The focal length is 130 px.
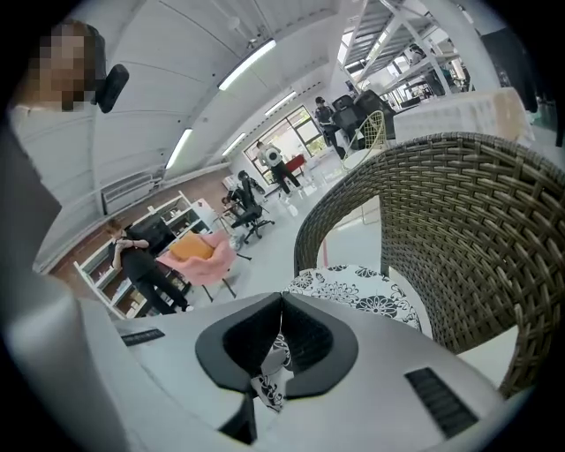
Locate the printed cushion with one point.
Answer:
(362, 290)

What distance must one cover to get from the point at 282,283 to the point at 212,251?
1.03 m

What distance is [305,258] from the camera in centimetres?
40.9

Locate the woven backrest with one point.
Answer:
(482, 238)

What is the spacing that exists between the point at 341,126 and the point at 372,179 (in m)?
2.11

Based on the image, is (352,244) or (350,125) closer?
(352,244)

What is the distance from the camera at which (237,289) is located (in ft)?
4.51

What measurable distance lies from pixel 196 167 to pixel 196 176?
1.016 ft

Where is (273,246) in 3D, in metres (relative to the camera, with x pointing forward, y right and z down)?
(1.701, -0.128, 0.266)

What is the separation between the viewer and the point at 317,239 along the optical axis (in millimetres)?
387

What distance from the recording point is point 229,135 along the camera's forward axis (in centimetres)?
366.5

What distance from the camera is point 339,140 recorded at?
2396 millimetres

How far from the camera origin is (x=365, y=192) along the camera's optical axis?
244 mm

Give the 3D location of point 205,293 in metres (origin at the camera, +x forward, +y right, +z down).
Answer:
(1.757, -1.198, 1.038)

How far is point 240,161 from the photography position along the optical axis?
4.93 meters

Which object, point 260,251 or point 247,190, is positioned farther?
point 247,190

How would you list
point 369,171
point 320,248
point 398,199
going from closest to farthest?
point 398,199
point 369,171
point 320,248

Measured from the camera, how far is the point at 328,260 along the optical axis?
0.95 m

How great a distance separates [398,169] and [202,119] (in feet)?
12.38
